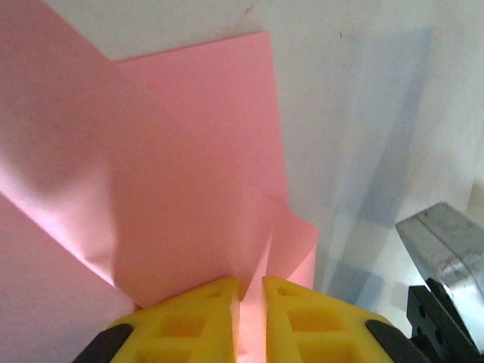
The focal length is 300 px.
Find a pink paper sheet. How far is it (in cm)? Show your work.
Pixel: (101, 168)
Opposite edges: (59, 242), (166, 114)
Size in the image = √((166 - 59)² + (242 - 114)²) = 167 px
Real size ≈ 3.4 cm
Depth = focal length × real size / size in the image = 300 × 3.4 / 167 = 6.1 cm
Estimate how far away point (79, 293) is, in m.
0.06
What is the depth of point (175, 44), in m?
0.07
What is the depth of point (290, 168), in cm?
10.6
